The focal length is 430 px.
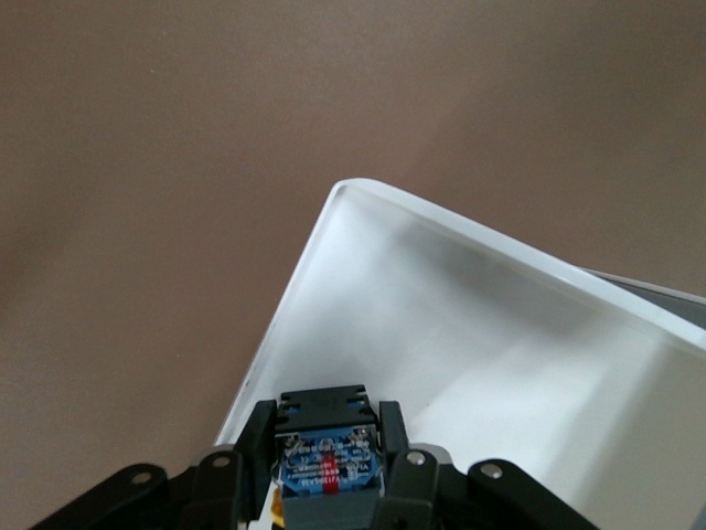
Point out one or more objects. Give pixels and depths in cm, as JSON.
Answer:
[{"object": "button", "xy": [325, 462], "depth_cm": 13.5}]

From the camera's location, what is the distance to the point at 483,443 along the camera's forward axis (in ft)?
0.606

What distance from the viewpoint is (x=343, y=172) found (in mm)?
358

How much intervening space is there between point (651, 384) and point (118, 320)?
1.193 ft

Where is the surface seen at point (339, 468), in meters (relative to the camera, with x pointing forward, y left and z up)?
(0.135, 0.005, -0.064)

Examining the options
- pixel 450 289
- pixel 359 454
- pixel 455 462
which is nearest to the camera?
pixel 359 454

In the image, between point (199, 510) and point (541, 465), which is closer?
point (199, 510)

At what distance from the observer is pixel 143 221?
13.40 inches

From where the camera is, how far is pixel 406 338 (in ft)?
0.562

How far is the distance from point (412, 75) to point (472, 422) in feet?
0.922

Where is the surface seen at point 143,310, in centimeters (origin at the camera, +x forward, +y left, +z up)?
(35.3, 17.6, -3.7)

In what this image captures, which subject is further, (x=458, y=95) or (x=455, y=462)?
(x=458, y=95)

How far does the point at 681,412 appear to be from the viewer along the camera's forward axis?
16.4 cm

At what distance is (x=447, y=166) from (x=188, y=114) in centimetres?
21.6

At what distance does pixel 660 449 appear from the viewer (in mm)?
165

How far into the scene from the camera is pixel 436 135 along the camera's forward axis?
36.4 cm

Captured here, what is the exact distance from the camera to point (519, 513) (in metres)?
0.092

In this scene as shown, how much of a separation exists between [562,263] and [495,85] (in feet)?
0.949
